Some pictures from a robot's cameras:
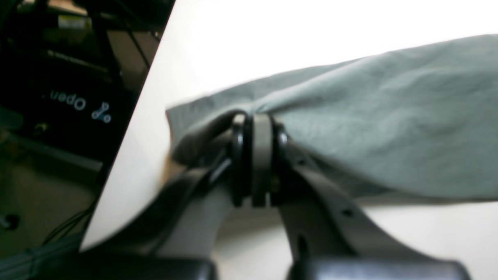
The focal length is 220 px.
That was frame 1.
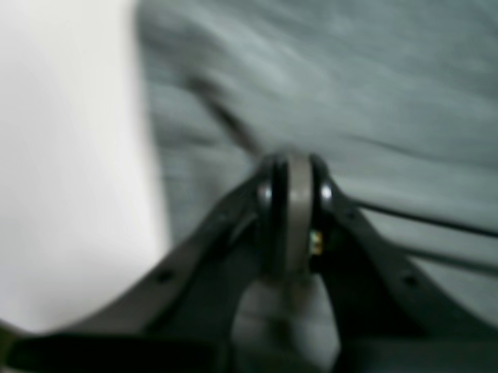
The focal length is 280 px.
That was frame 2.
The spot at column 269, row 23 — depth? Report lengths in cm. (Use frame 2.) 12.7
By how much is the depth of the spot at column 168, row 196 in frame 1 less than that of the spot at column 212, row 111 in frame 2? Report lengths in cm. 7.0
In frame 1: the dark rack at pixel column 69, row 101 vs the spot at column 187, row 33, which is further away dark rack at pixel column 69, row 101
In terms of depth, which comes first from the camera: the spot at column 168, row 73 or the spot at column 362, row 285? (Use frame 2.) spot at column 362, row 285
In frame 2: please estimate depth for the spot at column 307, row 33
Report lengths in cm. 12.6
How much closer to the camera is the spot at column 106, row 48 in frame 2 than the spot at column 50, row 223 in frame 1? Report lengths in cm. 90.8
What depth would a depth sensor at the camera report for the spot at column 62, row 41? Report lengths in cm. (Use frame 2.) 13.0
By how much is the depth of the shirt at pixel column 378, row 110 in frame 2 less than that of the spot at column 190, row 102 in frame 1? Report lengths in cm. 20.0
